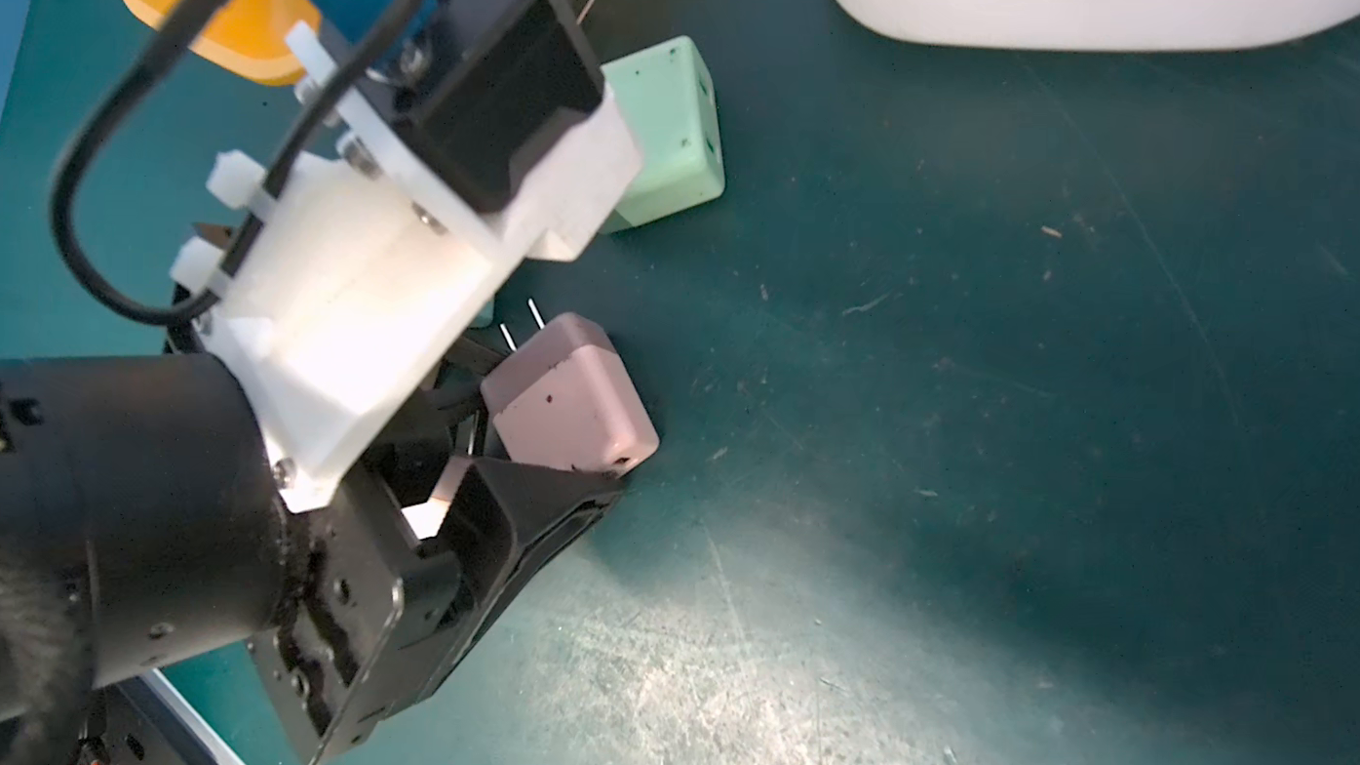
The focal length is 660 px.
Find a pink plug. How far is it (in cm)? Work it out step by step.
Location: (572, 402)
Endpoints: (503, 444), (628, 373)
Apparent span = √((628 − 503)² + (444 − 373)²) = 144 px
Physical span ≈ 4.3 cm
Depth = focal length × physical span ÷ apparent span = 660 × 4.3 ÷ 144 = 19.7 cm
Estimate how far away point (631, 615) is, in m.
0.21
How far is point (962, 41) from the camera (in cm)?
17.5
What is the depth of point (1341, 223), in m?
0.15
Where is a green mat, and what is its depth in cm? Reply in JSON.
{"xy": [1125, 517], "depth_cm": 16.2}
